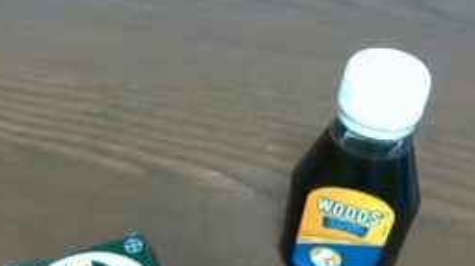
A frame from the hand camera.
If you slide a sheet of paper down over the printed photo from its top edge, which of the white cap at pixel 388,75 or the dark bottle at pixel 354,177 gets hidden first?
the white cap
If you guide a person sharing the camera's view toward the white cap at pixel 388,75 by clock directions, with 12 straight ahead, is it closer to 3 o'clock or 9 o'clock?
3 o'clock
